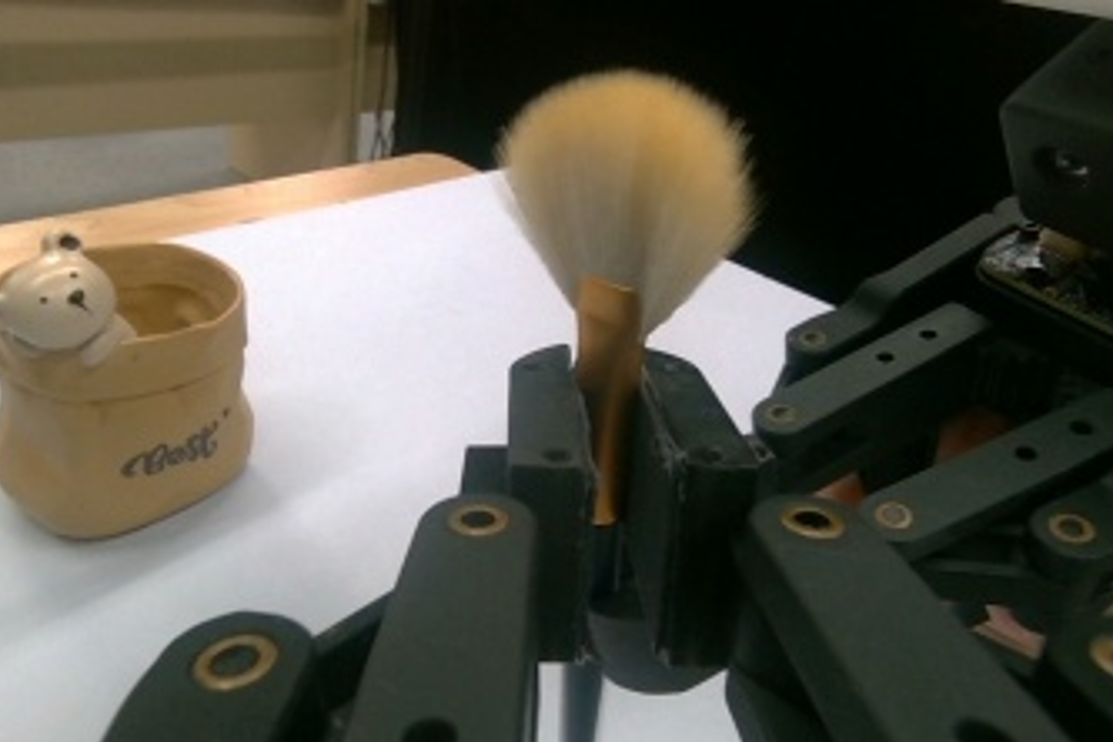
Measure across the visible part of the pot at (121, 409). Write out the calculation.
Physical size ≈ 10.0 cm
Edges: (94, 248), (146, 527)
Size in the image = √((146 − 94)² + (527 − 248)²) = 284 px
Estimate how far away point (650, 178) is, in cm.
9.0
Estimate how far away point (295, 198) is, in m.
0.56
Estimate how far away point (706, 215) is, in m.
0.09
